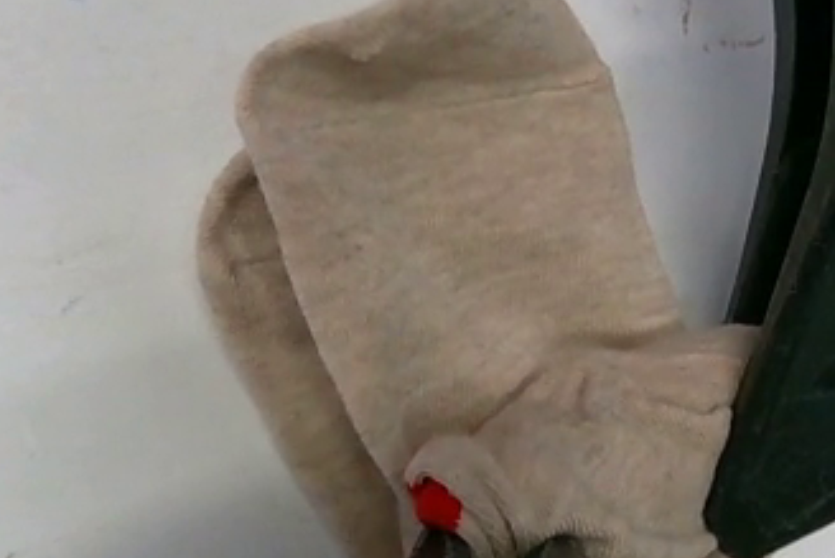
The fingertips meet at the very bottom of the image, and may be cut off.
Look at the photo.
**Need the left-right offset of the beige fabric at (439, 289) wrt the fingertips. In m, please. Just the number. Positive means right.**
-0.012

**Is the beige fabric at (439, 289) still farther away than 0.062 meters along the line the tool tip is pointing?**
No.

